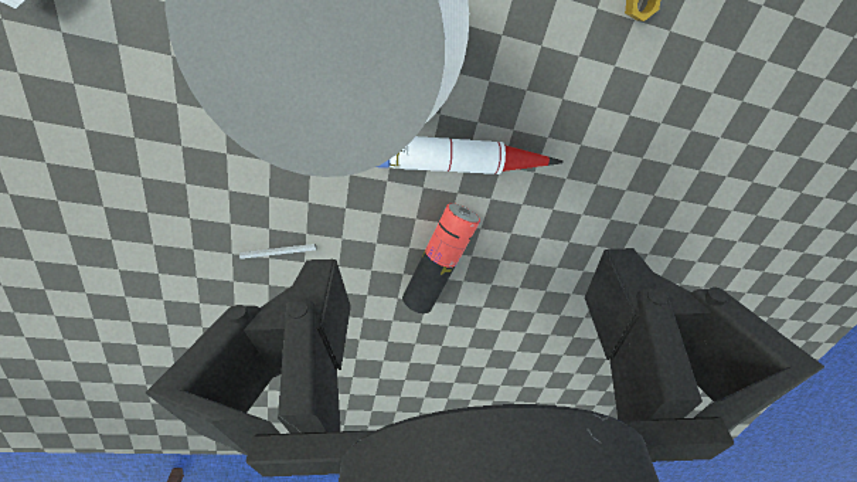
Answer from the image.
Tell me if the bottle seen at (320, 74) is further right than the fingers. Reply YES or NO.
NO
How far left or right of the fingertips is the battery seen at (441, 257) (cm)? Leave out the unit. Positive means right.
-0.5
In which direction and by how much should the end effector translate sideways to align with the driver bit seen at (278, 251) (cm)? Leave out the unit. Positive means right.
-10.1
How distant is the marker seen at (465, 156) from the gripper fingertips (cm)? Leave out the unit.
9.6
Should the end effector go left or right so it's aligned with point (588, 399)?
right
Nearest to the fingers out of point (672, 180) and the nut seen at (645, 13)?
nut seen at (645, 13)
